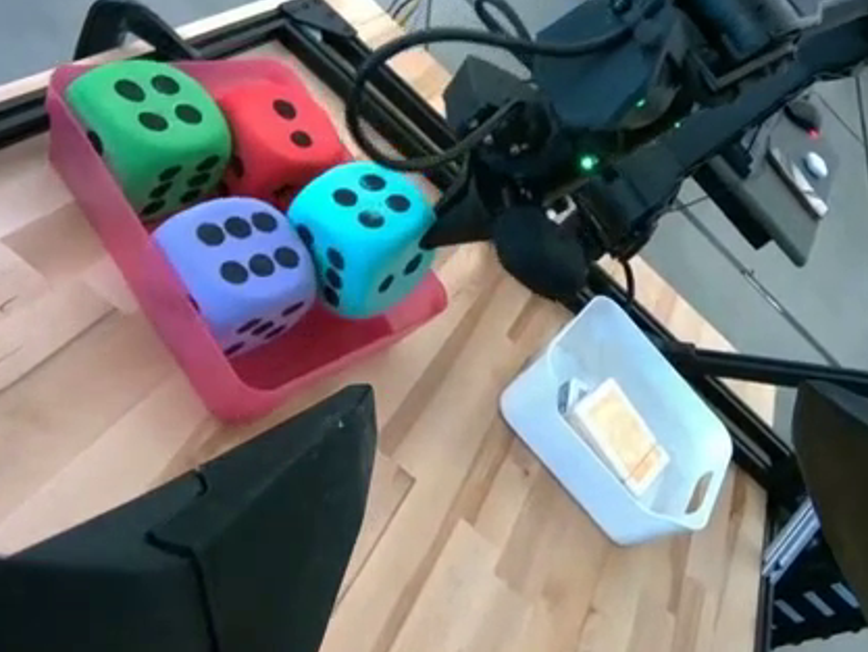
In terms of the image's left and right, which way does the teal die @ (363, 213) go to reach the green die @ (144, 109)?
Left.
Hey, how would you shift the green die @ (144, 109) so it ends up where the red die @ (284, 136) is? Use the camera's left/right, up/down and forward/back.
Right by 6.8 cm / down by 0.4 cm / forward by 6.0 cm.
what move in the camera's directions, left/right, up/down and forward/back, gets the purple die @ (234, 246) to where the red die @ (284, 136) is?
Right by 0.5 cm / up by 8.5 cm / forward by 7.3 cm.
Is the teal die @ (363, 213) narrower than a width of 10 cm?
Yes.
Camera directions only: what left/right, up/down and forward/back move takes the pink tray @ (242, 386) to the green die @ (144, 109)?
Left by 7.5 cm / up by 17.4 cm / forward by 2.6 cm.
